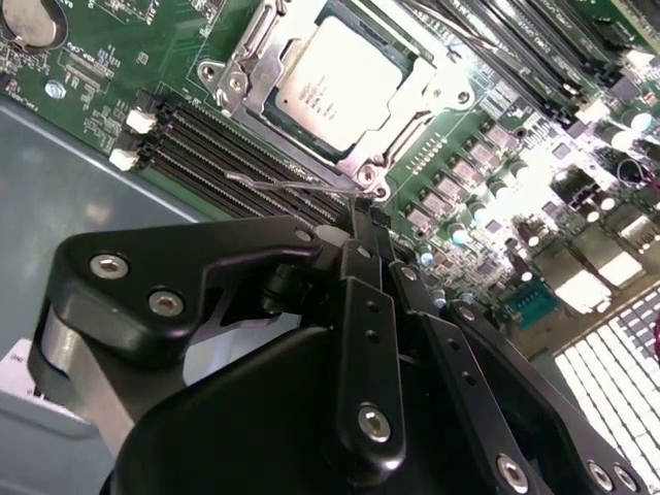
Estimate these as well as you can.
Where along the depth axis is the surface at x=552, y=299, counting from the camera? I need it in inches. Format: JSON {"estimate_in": 8.6}
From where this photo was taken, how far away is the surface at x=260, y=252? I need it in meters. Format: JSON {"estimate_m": 0.100}
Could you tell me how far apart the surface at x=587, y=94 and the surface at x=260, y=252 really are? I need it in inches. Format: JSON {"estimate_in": 5.9}
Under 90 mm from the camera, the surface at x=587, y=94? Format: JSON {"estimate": false}
